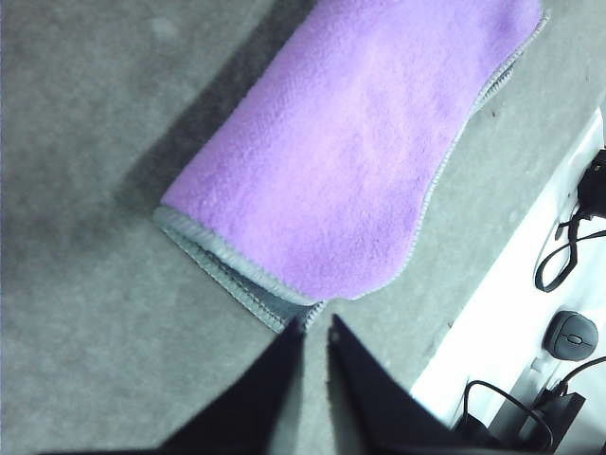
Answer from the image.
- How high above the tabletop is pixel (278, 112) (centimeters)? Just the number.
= 2.2
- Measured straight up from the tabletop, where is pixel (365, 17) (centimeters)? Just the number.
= 1.8
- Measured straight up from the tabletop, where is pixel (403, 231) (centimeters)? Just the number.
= 2.2
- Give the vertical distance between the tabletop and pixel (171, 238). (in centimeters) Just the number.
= 0.0
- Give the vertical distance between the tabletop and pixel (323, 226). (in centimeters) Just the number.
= 1.9
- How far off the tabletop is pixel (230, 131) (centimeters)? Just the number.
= 2.0
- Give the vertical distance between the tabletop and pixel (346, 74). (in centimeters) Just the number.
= 1.7
